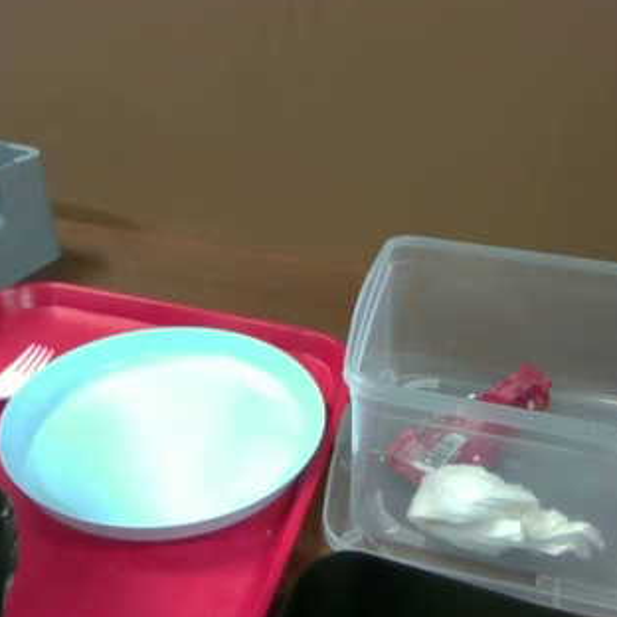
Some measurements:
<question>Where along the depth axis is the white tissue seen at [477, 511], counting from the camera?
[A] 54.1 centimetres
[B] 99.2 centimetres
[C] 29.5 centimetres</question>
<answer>[C]</answer>
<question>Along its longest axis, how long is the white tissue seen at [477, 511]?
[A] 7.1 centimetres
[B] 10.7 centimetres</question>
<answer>[A]</answer>
